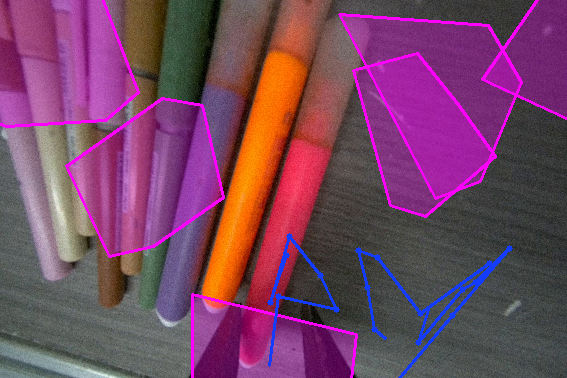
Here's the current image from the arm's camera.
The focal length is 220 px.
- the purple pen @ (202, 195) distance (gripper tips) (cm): 5.6
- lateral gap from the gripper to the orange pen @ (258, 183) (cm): 0.4 to the left
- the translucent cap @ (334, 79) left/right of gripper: right
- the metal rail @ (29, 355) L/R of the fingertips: left
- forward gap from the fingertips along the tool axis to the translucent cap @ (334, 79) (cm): 1.5
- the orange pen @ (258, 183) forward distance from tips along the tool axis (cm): 0.9
